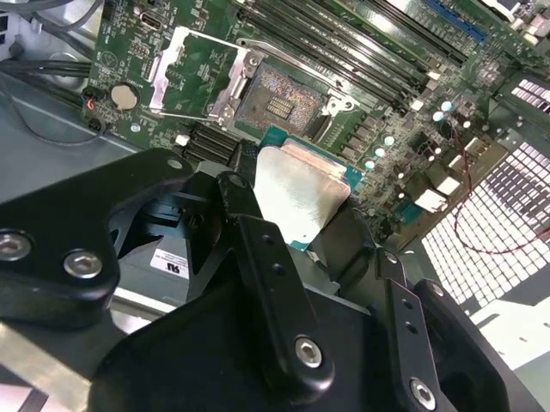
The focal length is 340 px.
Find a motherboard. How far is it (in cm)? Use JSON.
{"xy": [388, 85], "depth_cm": 26.1}
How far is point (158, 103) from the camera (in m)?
0.230
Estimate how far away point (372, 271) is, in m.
0.112
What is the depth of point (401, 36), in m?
0.239
